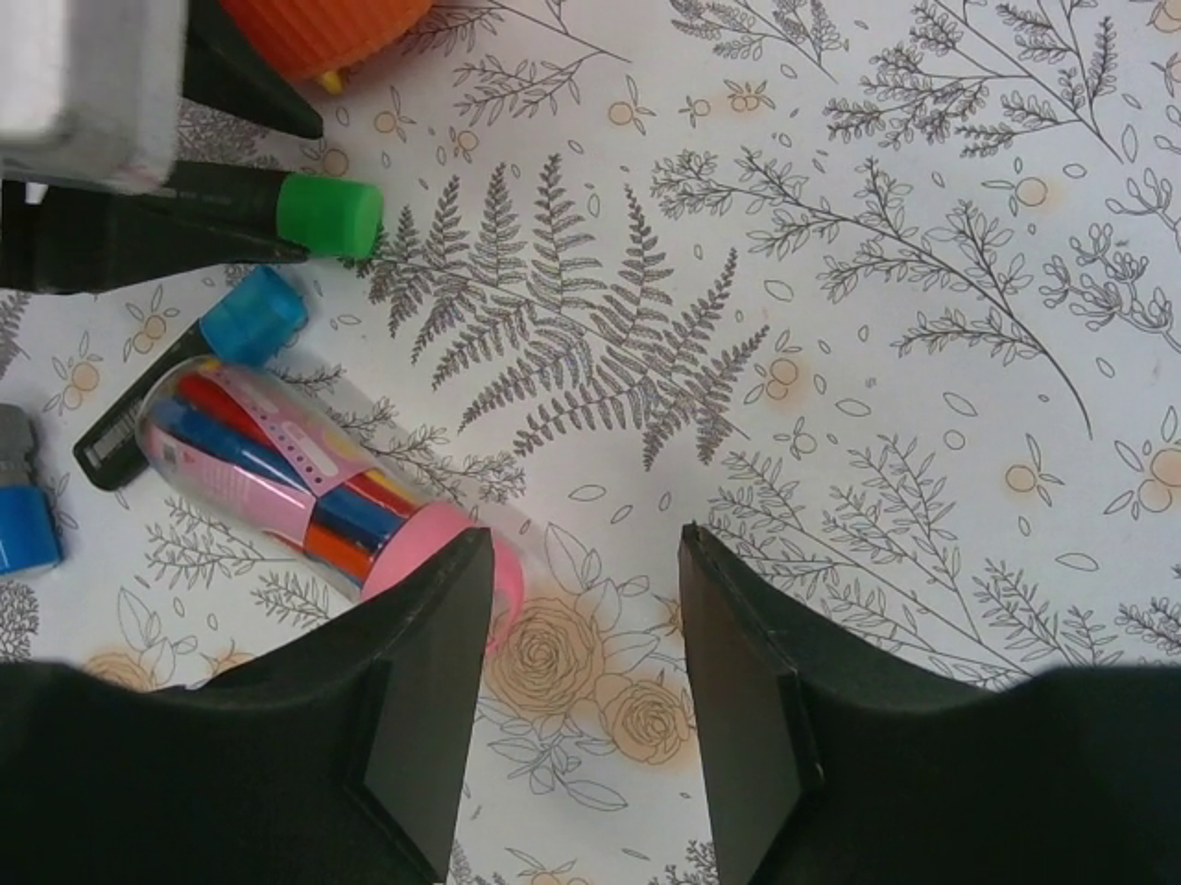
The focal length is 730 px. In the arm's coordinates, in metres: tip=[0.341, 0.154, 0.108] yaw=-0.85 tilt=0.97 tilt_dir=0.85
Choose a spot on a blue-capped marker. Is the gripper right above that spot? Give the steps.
Blue-capped marker: at (30, 548)
Going straight down, the gripper lands at: (640, 533)
Offset right in the image: about -0.226 m
Offset up in the image: about -0.008 m
Image right, in the arm's axes = (cos(yaw), sin(yaw)) = (cos(-0.85), sin(-0.85)) = (0.660, -0.751)
Image up, in the arm's axes = (-sin(yaw), cos(yaw)) = (0.751, 0.660)
Move = offset right * image right + offset up * image up = -0.226 * (0.660, -0.751) + (-0.008) * (0.751, 0.660) = (-0.155, 0.164) m
Target = tip + move = (0.341, 0.154) + (-0.155, 0.164) = (0.186, 0.318) m
Distance to move = sqrt((-0.155)^2 + 0.164^2) = 0.226 m
Lined up (within 0.02 m)? 0.226 >= 0.02, so no
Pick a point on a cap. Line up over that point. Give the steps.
Cap: at (248, 327)
Going straight down, the gripper lands at: (640, 533)
Offset right in the image: about -0.136 m
Offset up in the image: about 0.072 m
Image right, in the arm's axes = (cos(yaw), sin(yaw)) = (cos(-0.85), sin(-0.85)) = (0.660, -0.751)
Image up, in the arm's axes = (-sin(yaw), cos(yaw)) = (0.751, 0.660)
Move = offset right * image right + offset up * image up = -0.136 * (0.660, -0.751) + 0.072 * (0.751, 0.660) = (-0.036, 0.150) m
Target = tip + move = (0.341, 0.154) + (-0.036, 0.150) = (0.305, 0.304) m
Distance to move = sqrt((-0.036)^2 + 0.150^2) = 0.154 m
Lined up before moving (within 0.02 m)? 0.154 >= 0.02, so no
